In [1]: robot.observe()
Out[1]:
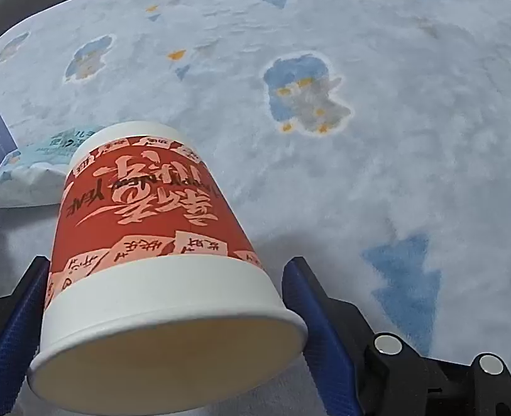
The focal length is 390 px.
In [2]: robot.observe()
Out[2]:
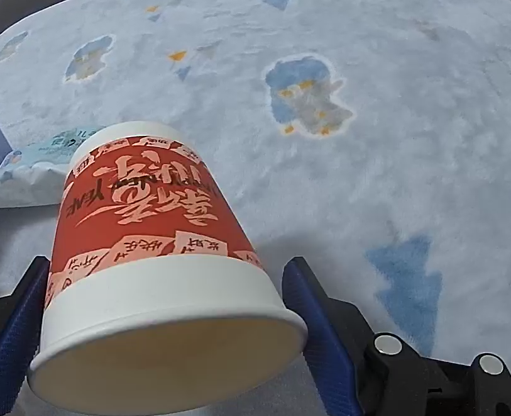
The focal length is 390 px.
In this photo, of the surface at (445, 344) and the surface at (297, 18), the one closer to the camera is the surface at (445, 344).
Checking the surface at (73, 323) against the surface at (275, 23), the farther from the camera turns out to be the surface at (275, 23).
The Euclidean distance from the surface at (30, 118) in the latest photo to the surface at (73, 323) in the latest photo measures 29 centimetres.
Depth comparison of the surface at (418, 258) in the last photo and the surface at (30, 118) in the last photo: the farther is the surface at (30, 118) in the last photo.
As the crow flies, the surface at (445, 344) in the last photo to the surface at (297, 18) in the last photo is 28 centimetres.
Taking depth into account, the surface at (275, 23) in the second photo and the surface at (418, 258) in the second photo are 23 centimetres apart.
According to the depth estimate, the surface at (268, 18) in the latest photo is 31 centimetres from the camera.
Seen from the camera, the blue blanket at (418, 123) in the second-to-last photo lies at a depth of 20 centimetres.
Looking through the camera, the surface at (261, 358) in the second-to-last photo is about 10 centimetres away.
